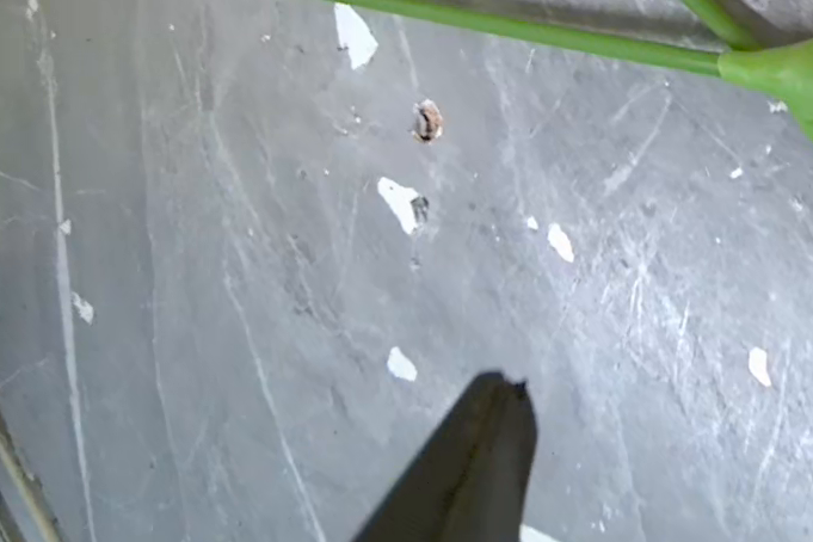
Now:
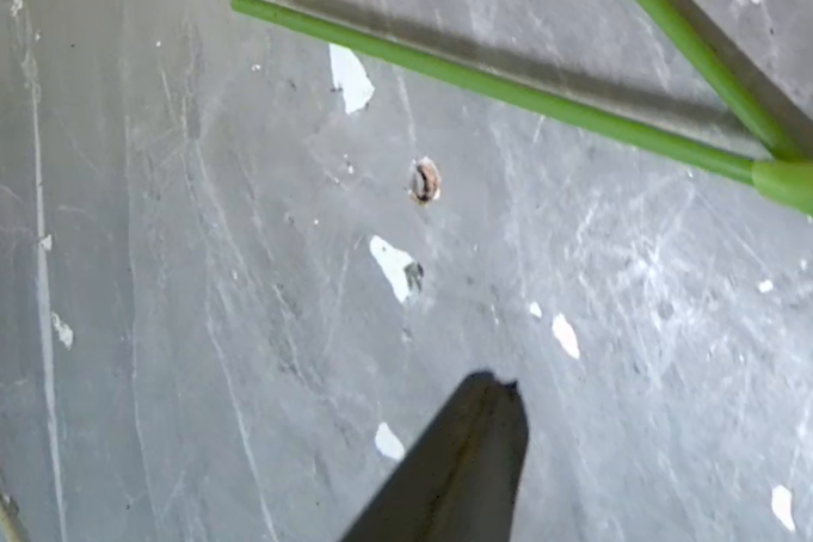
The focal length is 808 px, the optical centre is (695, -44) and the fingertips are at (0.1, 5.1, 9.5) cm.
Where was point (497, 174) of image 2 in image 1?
[493, 106]
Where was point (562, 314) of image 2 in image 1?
[557, 224]
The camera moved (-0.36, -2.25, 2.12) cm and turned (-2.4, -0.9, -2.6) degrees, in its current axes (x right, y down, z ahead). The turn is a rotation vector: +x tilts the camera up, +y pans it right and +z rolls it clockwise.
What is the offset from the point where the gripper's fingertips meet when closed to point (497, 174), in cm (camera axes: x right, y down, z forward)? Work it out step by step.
In image 1: (493, 106)
Lens distortion: small
Corrected for the turn = (493, 106) rotated by (2.4, 0.9, 2.6) degrees = (502, 62)
Shift in y = 62 - 174 = -112 px
Pixels from centre = 62 - (-44) = 106 px
Depth = (focal length * move down - pixels from centre * move ahead) / shift = (808 * (-2.25) - 106 * 2.12) / (-112) = (-1818 - 224.72) / (-112) = -2042.72 / (-112) = 18.2 cm
Right of the camera: about -4.5 cm
Down from the camera: about 4.6 cm
From the fingertips = (right, down, depth) - fingertips = (-4.5, 4.6, 18.2) - (0.1, 5.1, 9.5) = (-4.6, -0.5, 8.7) cm
Between the fingers? no
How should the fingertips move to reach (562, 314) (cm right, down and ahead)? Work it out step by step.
In image 1: (557, 224)
Lens distortion: small
Corrected for the turn = (557, 224) rotated by (2.4, 0.9, 2.6) degrees = (561, 180)
Shift in y = 180 - 314 = -134 px
Pixels from centre = 180 - (-44) = 224 px
Depth = (focal length * move down - pixels from centre * move ahead) / shift = (808 * (-2.25) - 224 * 2.12) / (-134) = (-1818 - 474.88) / (-134) = -2292.88 / (-134) = 17.1 cm
Right of the camera: about -2.8 cm
Down from the camera: about 7.1 cm
From the fingertips = (right, down, depth) - fingertips = (-2.8, 7.1, 17.1) - (0.1, 5.1, 9.5) = (-2.9, 2.0, 7.6) cm
Between the fingers? no
